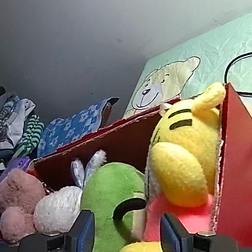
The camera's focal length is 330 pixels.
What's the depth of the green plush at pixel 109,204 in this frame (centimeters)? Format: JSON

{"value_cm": 29.2}

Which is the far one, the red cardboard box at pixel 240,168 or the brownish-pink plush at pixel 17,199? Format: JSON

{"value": "brownish-pink plush"}

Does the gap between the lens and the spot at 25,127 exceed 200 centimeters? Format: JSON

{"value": false}

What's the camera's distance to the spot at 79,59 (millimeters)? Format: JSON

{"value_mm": 854}

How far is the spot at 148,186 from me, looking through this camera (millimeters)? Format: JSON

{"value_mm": 264}

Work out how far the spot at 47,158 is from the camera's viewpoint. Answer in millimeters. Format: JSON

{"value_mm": 431}

